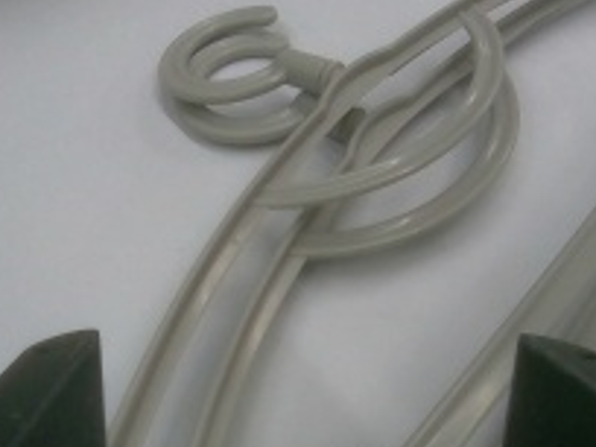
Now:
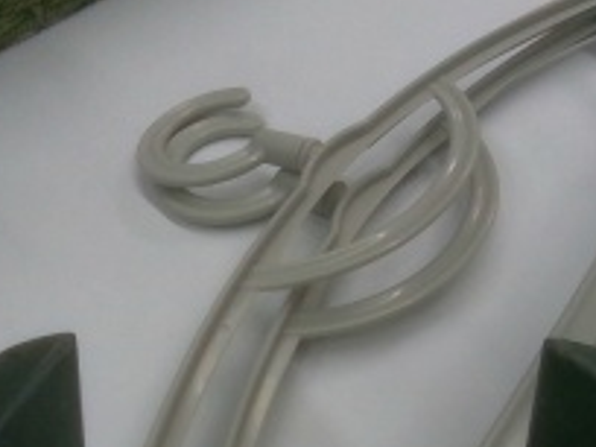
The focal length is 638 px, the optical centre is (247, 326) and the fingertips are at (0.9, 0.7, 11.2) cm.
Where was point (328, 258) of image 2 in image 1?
[341, 181]
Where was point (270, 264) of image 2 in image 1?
[282, 184]
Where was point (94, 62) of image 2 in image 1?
out of view
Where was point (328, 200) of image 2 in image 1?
[345, 124]
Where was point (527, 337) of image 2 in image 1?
[526, 272]
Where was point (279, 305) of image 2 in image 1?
[289, 224]
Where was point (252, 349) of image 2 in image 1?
[258, 266]
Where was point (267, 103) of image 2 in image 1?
[293, 23]
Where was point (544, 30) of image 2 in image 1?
out of view
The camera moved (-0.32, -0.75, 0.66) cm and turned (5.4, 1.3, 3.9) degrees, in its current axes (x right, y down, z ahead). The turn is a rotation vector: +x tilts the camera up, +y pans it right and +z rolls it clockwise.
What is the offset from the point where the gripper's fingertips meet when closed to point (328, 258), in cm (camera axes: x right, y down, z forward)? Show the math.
In image 1: (341, 181)
Lens distortion: small
With the camera's turn undone = (341, 181) rotated by (-5.4, -1.3, -3.9) degrees = (317, 238)
Shift in y = 238 - 258 = -20 px
Pixels from centre = 238 - 326 = -88 px
Depth = (focal length * move down - pixels from centre * move ahead) / shift = (638 * (-0.75) - (-88) * 0.66) / (-20) = (-478.5 - (-58.08)) / (-20) = -420.42 / (-20) = 21.0 cm
Right of the camera = (x - centre x) * depth / focal length = (328 - 247) * 21.0 / 638 = 2.7 cm
Down from the camera = (y - centre y) * depth / focal length = (258 - 326) * 21.0 / 638 = -2.2 cm
Offset = (right, down, depth) - fingertips = (2.7, -2.2, 21.0) - (0.9, 0.7, 11.2) = (1.8, -2.9, 9.8) cm
Is that point where the fingertips would close? no
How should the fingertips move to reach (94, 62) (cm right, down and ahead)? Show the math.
In image 1: out of view, so can't triangulate
Depth: about 31.2 cm
Right of the camera = (x - centre x) * depth / focal length = (94 - 247) * 31.2 / 638 = -7.5 cm
Down from the camera = (y - centre y) * depth / focal length = (62 - 326) * 31.2 / 638 = -12.9 cm
Offset = (right, down, depth) - fingertips = (-7.5, -12.9, 31.2) - (0.9, 0.7, 11.2) = (-8.4, -13.6, 20.0) cm
Is that point where the fingertips would close? no
